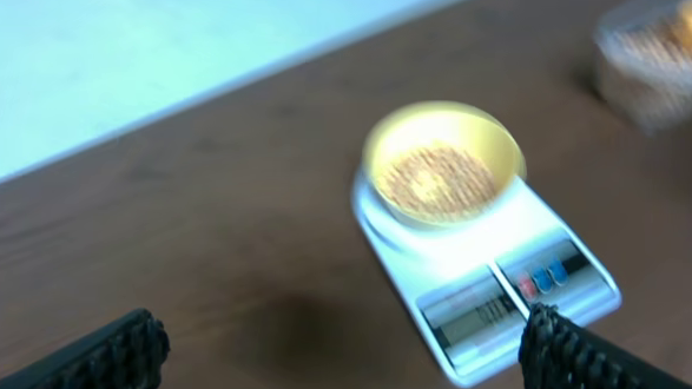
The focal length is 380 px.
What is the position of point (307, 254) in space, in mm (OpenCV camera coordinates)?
(-37, 56, 361)

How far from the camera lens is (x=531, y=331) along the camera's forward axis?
0.321ft

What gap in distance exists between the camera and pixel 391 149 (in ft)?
1.117

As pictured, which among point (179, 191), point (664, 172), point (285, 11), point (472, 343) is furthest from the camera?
point (285, 11)

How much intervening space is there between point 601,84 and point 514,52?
4.70 inches

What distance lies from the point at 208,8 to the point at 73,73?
18.1 centimetres

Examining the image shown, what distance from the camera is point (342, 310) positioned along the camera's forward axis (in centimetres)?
32.2

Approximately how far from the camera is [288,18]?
542mm

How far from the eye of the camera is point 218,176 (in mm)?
441

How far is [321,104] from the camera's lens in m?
0.492

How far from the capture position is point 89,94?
0.487 meters

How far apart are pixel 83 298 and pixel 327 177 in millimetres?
268

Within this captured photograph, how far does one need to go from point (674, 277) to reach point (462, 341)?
0.596 feet

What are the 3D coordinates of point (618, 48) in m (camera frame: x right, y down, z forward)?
(0.270, -0.144, 0.377)

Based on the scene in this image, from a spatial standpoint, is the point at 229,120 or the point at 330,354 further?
the point at 229,120

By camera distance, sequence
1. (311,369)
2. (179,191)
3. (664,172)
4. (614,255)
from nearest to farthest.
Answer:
(311,369) → (614,255) → (664,172) → (179,191)

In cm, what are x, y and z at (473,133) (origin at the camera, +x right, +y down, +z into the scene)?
(11.1, -5.3, 33.5)

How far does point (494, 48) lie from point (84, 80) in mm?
528

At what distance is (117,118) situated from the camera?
1.714 feet

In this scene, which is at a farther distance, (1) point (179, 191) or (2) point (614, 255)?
(1) point (179, 191)

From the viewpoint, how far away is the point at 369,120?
1.509ft

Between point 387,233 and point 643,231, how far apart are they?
22.1 centimetres

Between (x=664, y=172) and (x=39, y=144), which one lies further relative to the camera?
(x=39, y=144)
